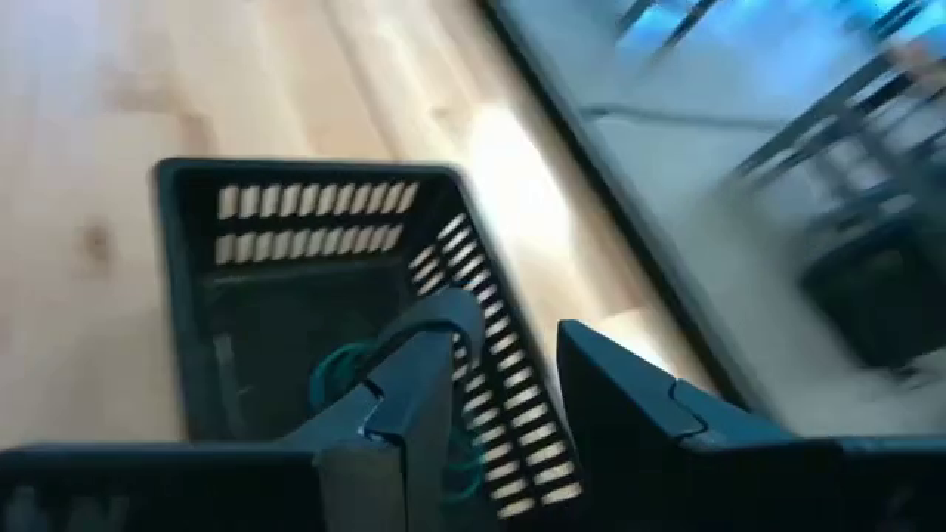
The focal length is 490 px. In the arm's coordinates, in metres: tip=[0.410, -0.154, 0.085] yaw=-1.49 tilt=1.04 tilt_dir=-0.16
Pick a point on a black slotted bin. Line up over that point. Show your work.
Black slotted bin: pixel (311, 244)
Spot straight below the gripper: (399, 455)
Gap right in the image ≈ -0.049 m
Gap up in the image ≈ 0.073 m
Image right, in the arm's axes = (cos(yaw), sin(yaw)) = (cos(-1.49), sin(-1.49)) = (0.081, -0.997)
Image up, in the arm's axes = (-sin(yaw), cos(yaw)) = (0.997, 0.081)
Move = gap right × image right + gap up × image up = -0.049 × (0.081, -0.997) + 0.073 × (0.997, 0.081) = (0.069, 0.055) m
Goal = tip + move = (0.410, -0.154) + (0.069, 0.055) = (0.479, -0.099) m
Distance to move = √(0.069² + 0.055²) = 0.088 m
Lined up before moving (within 0.02 m)? 0.088 ≥ 0.02, so no
